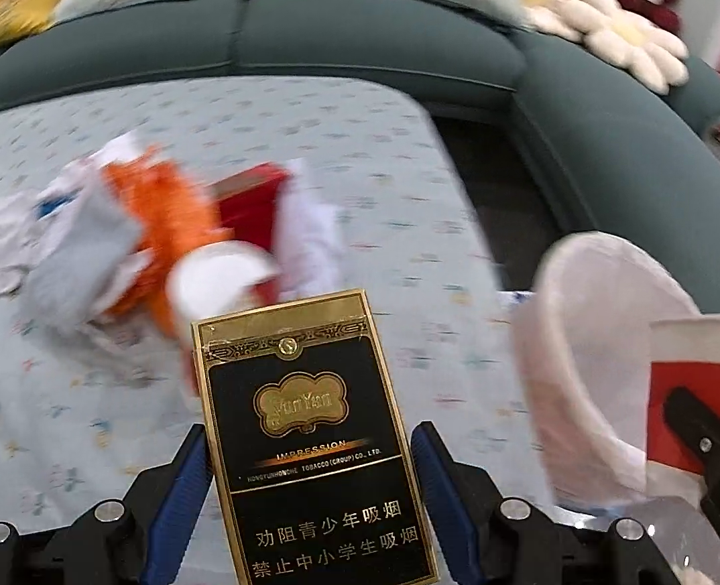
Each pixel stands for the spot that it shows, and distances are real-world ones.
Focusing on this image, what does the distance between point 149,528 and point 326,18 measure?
0.991 metres

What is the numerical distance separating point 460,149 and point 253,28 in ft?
2.369

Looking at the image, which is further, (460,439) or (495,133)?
(495,133)

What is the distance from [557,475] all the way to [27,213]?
0.492 meters

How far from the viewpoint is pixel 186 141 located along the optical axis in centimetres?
38.0

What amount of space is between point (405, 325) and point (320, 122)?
0.259 m

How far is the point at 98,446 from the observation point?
203 millimetres

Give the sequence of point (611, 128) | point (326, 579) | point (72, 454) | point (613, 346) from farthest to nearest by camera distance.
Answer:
point (611, 128), point (613, 346), point (72, 454), point (326, 579)

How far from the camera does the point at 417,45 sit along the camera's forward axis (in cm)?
82.6

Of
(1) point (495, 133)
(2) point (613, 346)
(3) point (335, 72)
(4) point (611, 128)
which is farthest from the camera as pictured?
(1) point (495, 133)

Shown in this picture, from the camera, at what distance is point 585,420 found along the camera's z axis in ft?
0.772

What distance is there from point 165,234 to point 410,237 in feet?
0.634

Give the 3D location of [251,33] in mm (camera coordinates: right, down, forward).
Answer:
(-218, -576, 757)

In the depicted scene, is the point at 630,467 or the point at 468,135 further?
the point at 468,135

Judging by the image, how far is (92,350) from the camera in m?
0.238

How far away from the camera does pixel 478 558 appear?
2.50 inches

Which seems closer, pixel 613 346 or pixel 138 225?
pixel 138 225

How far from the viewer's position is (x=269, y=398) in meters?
0.109

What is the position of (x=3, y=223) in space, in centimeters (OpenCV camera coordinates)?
(-28.8, -6.4, 24.1)

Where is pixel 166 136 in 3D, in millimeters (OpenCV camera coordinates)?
(-200, -170, 383)

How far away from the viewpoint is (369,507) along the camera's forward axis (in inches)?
3.93

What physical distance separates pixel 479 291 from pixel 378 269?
0.083m

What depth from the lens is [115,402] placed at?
0.727ft
